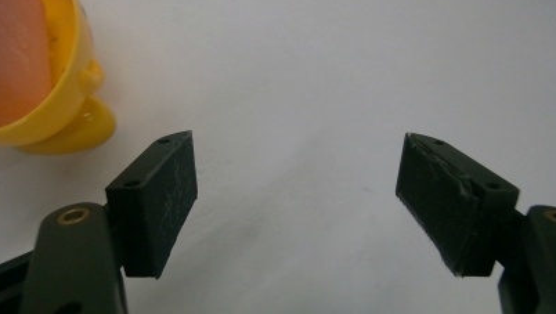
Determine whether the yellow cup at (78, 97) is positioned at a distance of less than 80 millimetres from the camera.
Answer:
Nope.
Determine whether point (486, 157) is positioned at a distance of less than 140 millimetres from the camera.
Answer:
Nope.
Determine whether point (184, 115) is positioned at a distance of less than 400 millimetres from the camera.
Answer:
Yep.
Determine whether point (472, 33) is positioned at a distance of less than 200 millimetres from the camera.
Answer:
Nope.
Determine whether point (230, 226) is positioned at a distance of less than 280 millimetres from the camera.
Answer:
Yep.
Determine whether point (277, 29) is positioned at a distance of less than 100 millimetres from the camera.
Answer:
Nope.
